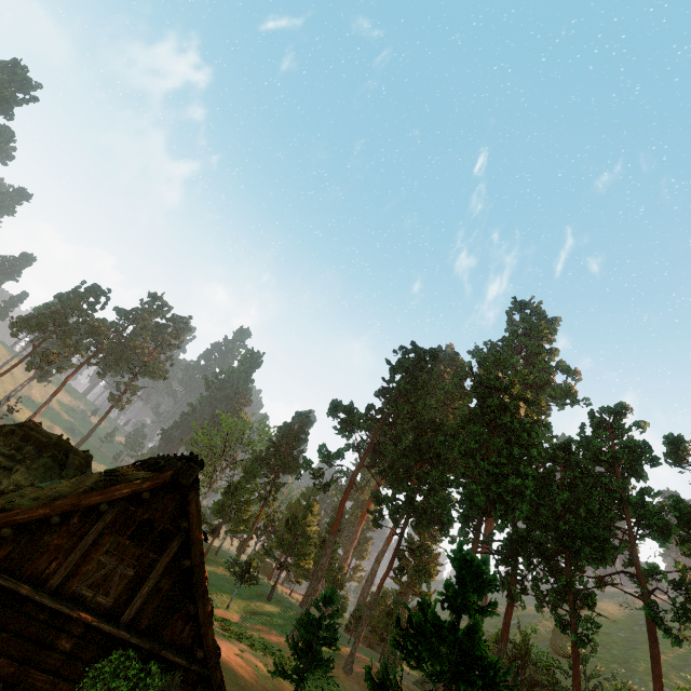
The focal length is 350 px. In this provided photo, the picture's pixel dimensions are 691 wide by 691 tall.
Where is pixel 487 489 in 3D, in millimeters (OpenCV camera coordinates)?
(12270, 12457, 29859)

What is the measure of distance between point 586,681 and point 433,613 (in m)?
33.8

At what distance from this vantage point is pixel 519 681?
33.0 metres

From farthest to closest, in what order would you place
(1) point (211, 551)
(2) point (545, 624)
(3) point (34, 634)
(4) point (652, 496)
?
(2) point (545, 624) → (1) point (211, 551) → (4) point (652, 496) → (3) point (34, 634)

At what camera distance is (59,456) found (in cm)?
2002

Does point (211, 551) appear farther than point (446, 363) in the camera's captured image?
No

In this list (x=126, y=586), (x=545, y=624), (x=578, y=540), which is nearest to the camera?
(x=126, y=586)

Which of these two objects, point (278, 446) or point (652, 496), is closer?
point (652, 496)

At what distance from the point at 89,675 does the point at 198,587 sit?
2764 mm

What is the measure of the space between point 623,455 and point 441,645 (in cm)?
3004

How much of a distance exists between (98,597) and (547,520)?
2922 centimetres

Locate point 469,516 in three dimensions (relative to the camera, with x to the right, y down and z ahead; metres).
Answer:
(10.81, 14.97, 30.22)

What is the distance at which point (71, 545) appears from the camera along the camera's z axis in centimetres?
918

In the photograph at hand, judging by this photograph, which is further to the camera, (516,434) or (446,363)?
(446,363)

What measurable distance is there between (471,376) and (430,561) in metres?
29.2

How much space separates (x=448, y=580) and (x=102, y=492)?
34.2 ft

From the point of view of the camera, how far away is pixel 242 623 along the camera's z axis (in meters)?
30.9

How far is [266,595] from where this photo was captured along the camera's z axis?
40.1m

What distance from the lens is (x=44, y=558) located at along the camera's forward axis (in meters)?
8.84

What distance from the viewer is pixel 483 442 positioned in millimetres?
32531

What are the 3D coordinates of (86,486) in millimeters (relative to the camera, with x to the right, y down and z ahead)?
(-7221, 3935, 9648)

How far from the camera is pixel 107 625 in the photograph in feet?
28.9

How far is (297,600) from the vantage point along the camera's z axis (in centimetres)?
5153
